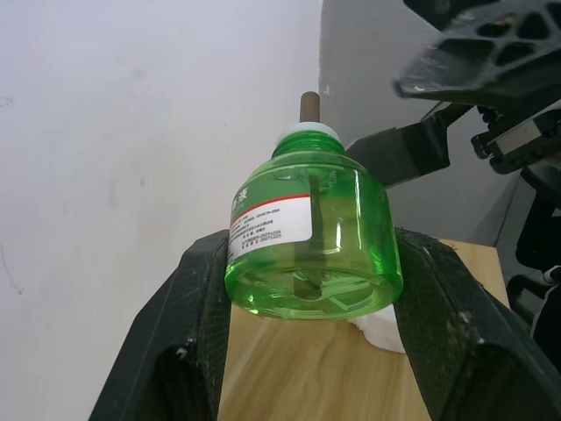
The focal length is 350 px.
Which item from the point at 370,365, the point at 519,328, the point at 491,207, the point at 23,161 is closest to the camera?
the point at 519,328

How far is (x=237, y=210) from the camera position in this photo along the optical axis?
0.088m

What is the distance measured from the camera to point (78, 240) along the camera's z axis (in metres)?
0.235

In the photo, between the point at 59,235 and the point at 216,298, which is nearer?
the point at 216,298

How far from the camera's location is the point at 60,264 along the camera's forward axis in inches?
8.76

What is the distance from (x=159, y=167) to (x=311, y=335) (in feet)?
0.760

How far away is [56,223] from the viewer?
8.60 inches

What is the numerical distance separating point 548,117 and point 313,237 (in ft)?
0.265

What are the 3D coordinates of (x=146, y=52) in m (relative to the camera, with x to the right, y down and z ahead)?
(-0.110, -0.130, 0.284)

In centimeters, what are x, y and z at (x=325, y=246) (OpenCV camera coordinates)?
(0.9, 0.8, 7.2)

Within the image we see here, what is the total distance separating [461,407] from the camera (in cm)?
6.3

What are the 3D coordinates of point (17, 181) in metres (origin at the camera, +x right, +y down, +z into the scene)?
(-0.149, -0.015, 0.193)

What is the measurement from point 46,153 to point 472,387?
0.239 metres

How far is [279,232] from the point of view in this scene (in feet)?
0.245

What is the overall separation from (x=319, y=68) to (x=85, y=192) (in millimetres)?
501

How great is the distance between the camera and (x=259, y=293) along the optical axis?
83mm

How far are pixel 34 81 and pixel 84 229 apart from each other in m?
0.097

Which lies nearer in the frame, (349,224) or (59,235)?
(349,224)

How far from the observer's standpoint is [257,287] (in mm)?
81

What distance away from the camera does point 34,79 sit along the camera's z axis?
199 mm

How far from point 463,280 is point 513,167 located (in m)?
0.069

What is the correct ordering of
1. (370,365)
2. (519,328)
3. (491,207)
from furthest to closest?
(491,207), (370,365), (519,328)
